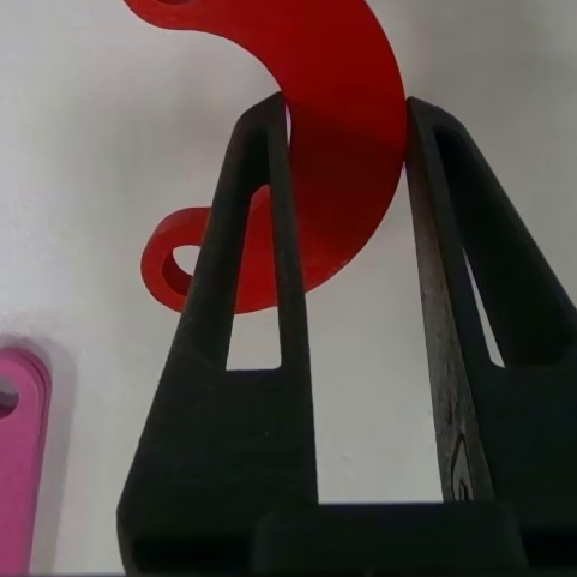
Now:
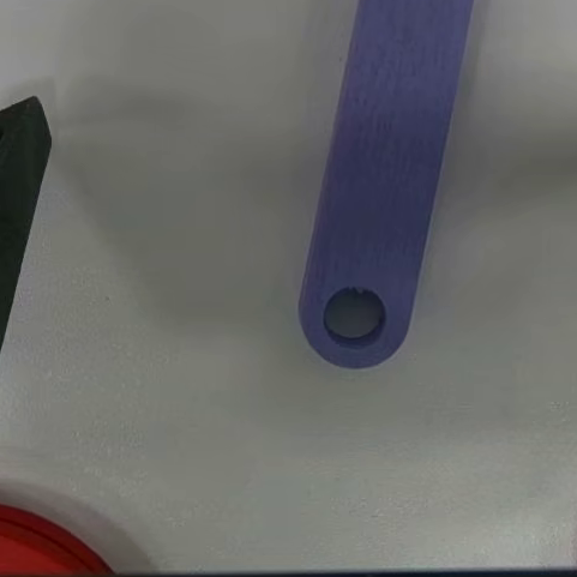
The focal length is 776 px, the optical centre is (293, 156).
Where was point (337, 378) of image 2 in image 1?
out of view
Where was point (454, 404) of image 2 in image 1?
out of view
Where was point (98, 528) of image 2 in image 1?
out of view
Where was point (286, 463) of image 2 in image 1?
out of view
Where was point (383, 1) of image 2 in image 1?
out of view
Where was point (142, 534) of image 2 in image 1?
out of view
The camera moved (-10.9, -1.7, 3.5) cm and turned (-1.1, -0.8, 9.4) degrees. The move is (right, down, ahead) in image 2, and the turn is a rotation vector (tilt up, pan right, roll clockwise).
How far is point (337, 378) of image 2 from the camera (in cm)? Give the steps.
In image 1: out of view, so can't triangulate
Estimated depth ≈ 13.4 cm
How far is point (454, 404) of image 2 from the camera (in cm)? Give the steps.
In image 1: out of view, so can't triangulate
Estimated depth ≈ 13.4 cm
